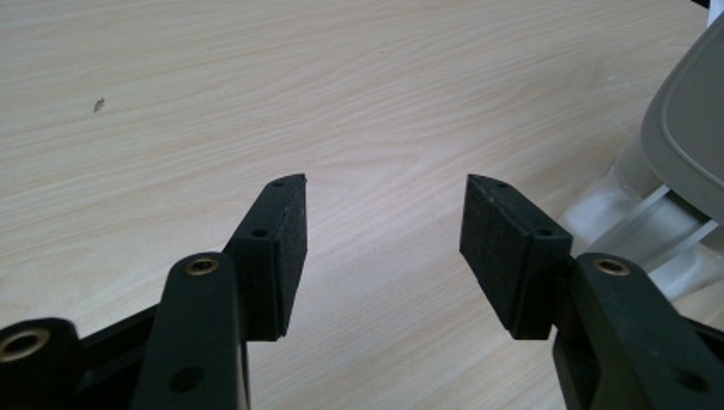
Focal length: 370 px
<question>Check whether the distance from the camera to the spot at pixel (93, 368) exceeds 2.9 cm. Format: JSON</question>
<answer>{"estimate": true}</answer>
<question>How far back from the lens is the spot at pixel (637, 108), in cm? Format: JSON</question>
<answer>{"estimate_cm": 33.3}</answer>
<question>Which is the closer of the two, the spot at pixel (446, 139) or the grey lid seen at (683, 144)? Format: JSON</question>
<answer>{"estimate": "grey lid seen at (683, 144)"}</answer>
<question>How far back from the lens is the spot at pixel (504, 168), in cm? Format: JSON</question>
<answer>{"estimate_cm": 26.8}</answer>
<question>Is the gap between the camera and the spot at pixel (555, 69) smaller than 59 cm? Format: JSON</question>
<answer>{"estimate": true}</answer>
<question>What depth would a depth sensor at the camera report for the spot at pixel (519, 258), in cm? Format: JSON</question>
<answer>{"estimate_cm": 8.2}</answer>
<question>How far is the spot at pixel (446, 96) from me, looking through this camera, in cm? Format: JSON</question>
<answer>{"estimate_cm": 31.2}</answer>
